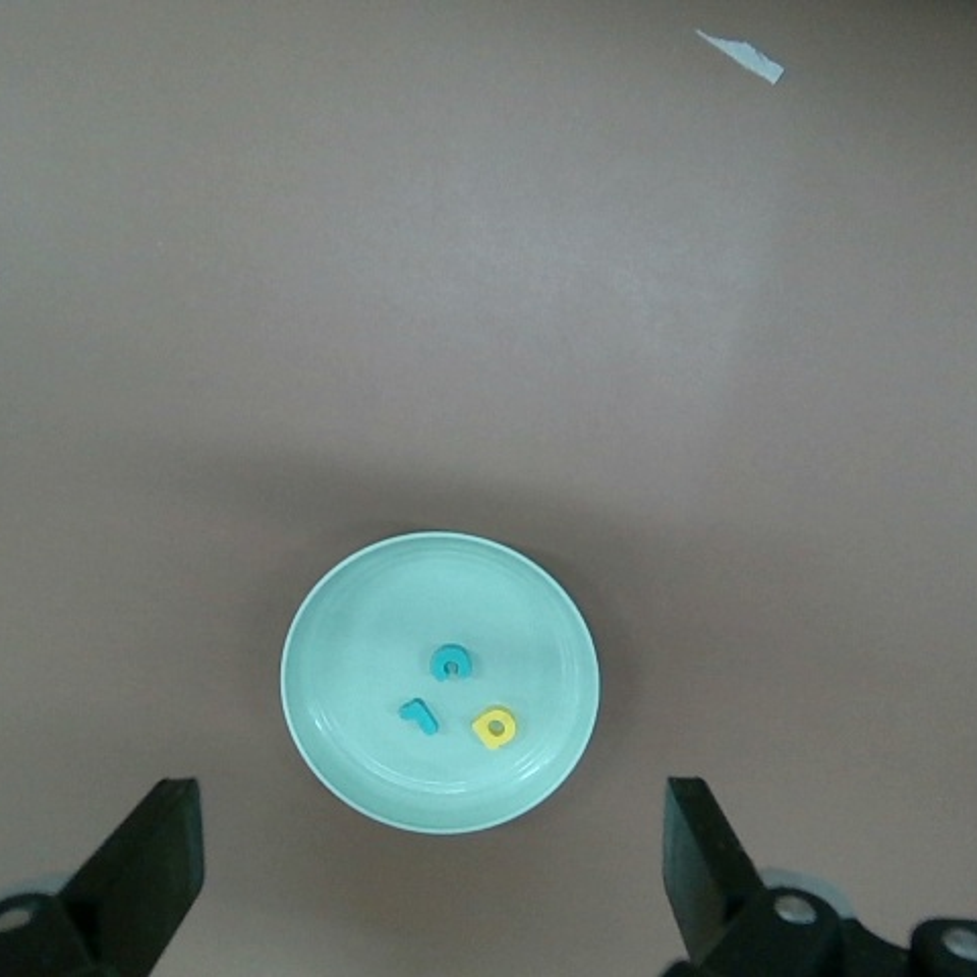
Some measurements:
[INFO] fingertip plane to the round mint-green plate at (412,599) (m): 0.34
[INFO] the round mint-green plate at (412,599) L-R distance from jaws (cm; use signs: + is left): +4
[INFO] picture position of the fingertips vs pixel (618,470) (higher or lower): lower
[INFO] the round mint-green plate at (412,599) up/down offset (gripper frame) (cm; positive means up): -3
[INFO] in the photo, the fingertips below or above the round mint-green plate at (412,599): below
